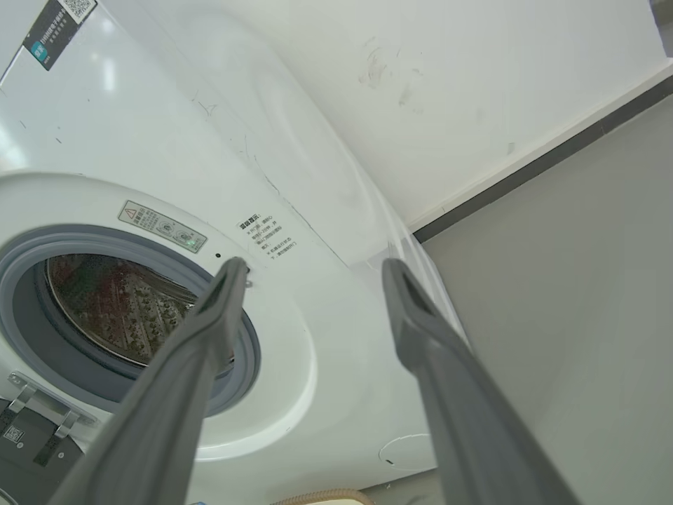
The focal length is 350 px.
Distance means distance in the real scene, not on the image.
The direct distance between point 254,383 and point 627,333 works out to 56.2 centimeters.
The depth of point 502,328 is 68.6 centimeters.
The distance between the camera and point 254,383 comes out to 46.2 centimeters.
Straight-line distance, point 162,405 to point 522,184: 101.9 centimeters.
